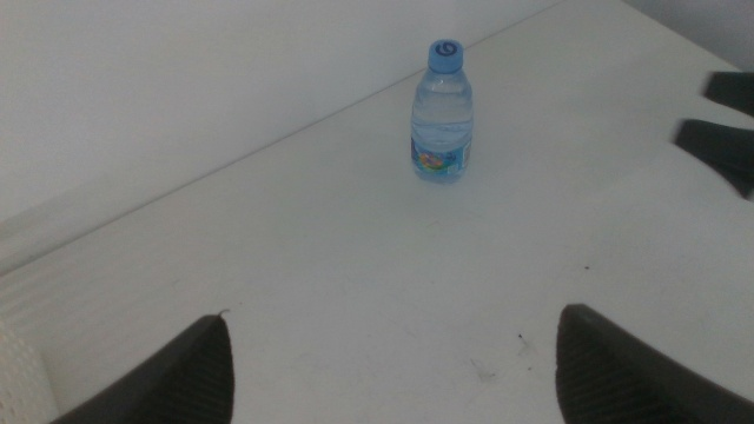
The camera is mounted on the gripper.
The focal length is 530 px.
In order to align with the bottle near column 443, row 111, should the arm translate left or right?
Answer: Easy: right.
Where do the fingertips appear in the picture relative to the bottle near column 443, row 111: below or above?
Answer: The fingertips appear below the bottle near column 443, row 111 in the picture.
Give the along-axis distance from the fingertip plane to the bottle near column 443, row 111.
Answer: 16.0 inches ahead.
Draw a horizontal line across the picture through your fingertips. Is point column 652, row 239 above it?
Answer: Yes.
